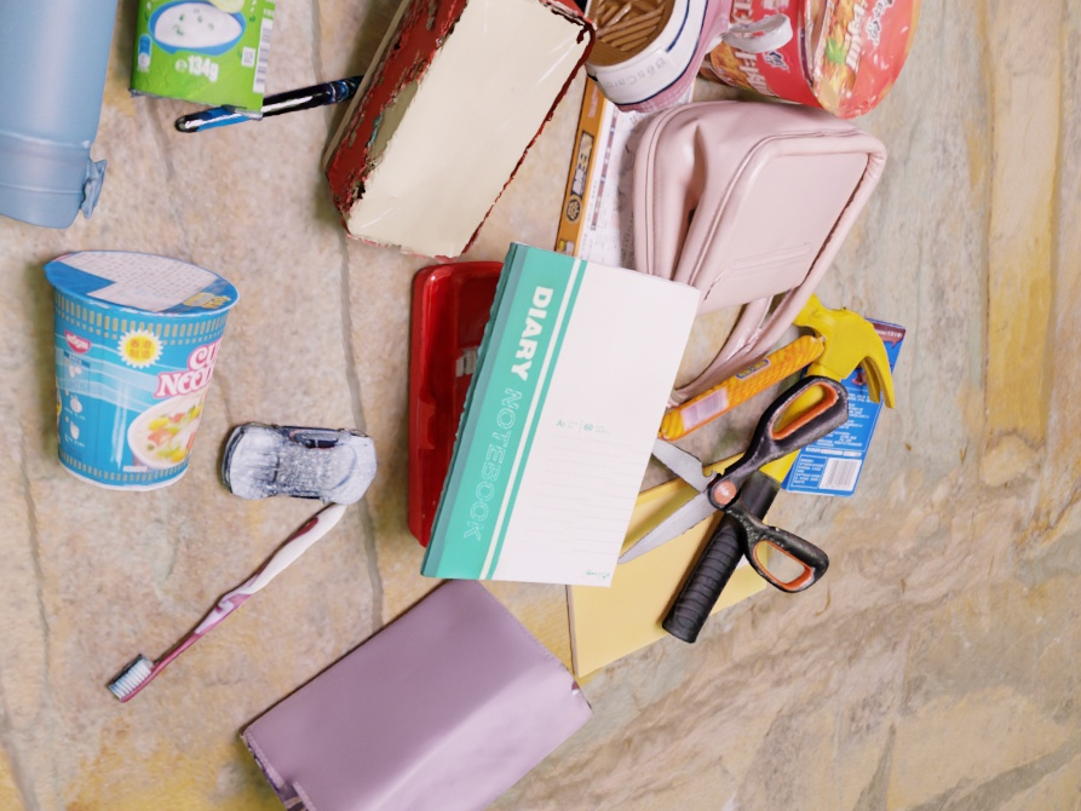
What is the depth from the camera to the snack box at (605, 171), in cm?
76.3
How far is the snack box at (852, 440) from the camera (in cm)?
95.5
